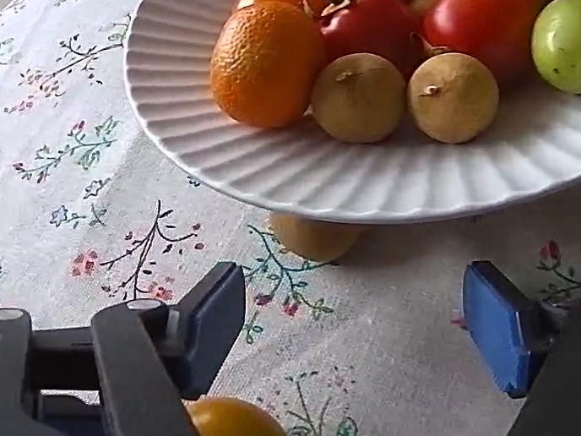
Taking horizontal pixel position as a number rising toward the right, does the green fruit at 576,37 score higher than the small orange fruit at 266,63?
yes

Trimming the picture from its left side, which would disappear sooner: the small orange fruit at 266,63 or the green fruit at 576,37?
the small orange fruit

